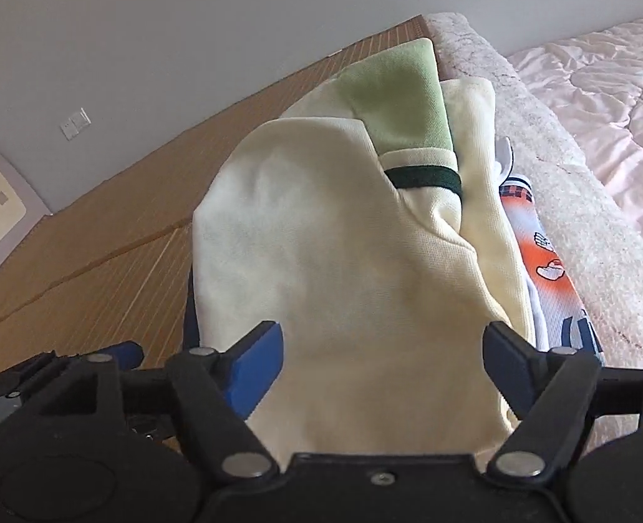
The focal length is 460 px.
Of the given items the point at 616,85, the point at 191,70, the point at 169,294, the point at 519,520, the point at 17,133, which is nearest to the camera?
the point at 519,520

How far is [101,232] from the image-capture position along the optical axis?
113.3cm

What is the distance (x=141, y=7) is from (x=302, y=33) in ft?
2.061

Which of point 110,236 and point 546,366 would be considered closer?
point 546,366

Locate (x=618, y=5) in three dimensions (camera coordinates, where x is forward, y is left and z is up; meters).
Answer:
(1.161, -0.996, 0.866)

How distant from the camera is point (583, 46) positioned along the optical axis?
1199 millimetres

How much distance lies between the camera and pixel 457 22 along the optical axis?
1107 mm

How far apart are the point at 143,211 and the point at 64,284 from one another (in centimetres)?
26.0

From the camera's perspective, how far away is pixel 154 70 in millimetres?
1586

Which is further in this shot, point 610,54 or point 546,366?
point 610,54

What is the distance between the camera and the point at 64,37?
1.531m

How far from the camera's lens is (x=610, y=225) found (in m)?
0.315

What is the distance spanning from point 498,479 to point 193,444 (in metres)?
0.045

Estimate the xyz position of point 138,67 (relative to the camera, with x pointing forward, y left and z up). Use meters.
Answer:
(1.586, 0.731, 0.723)

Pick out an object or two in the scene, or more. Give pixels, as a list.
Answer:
- cream shirt (361, 261)

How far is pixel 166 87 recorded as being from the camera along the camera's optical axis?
162.7cm

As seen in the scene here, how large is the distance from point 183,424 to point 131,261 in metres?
0.832

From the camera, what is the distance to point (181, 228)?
814 mm
